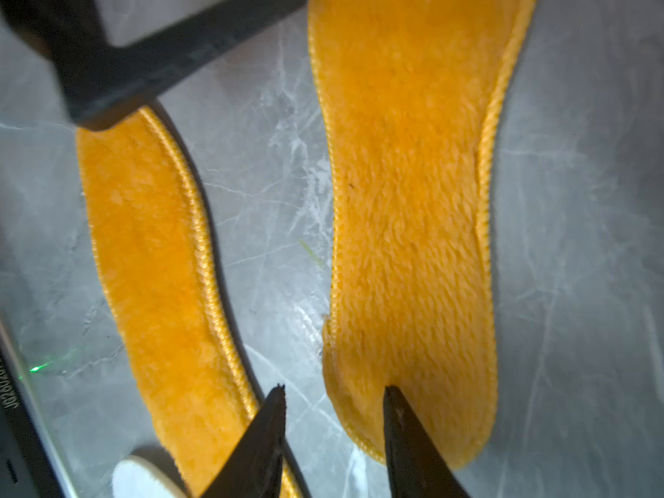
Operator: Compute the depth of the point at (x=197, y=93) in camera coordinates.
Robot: Around 13.7cm.
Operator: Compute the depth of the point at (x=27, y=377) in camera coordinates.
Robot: Around 19.0cm.
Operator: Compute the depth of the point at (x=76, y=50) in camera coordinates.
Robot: Around 7.3cm.
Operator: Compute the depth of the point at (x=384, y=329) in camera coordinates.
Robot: Around 10.4cm.
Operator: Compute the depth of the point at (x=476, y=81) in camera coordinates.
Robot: Around 9.2cm.
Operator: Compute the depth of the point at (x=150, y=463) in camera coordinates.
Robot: Around 14.4cm.
